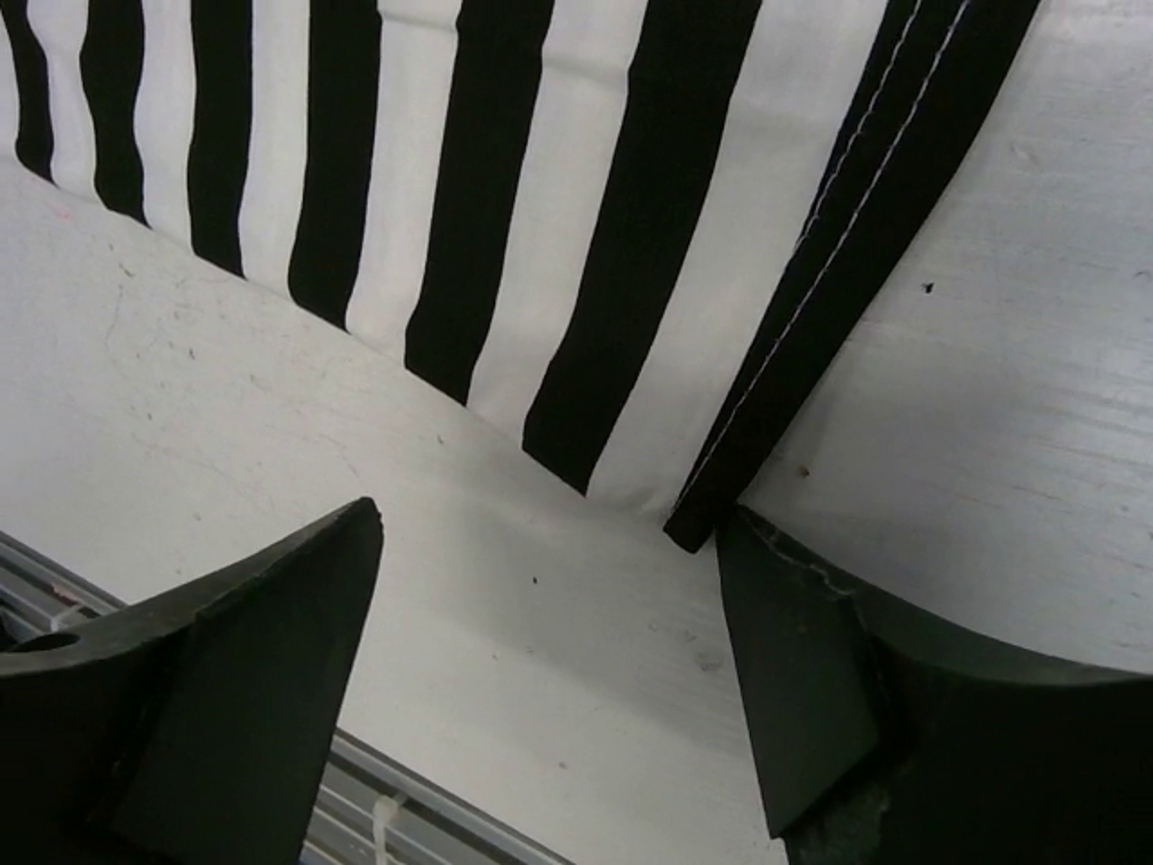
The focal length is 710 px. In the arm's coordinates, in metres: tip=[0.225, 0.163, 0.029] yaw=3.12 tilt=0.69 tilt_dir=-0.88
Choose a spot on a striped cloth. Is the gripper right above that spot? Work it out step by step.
Striped cloth: pixel (582, 208)
Going straight down, the gripper lands at: (588, 488)
Error right in the picture ≈ -0.001 m
Error up in the picture ≈ 0.062 m
Picture right, in the arm's axes = (cos(yaw), sin(yaw)) = (cos(3.12), sin(3.12)) = (-1.000, 0.022)
Picture up, in the arm's axes = (-sin(yaw), cos(yaw)) = (-0.022, -1.000)
Move = error right × picture right + error up × picture up = -0.001 × (-1.000, 0.022) + 0.062 × (-0.022, -1.000) = (0.000, -0.062) m
New position = tip + move = (0.225, 0.163) + (0.000, -0.062) = (0.225, 0.101) m
Length of the move = √(0.000² + (-0.062)²) = 0.062 m
Lined up (within 0.02 m)? 0.062 ≥ 0.02, so no
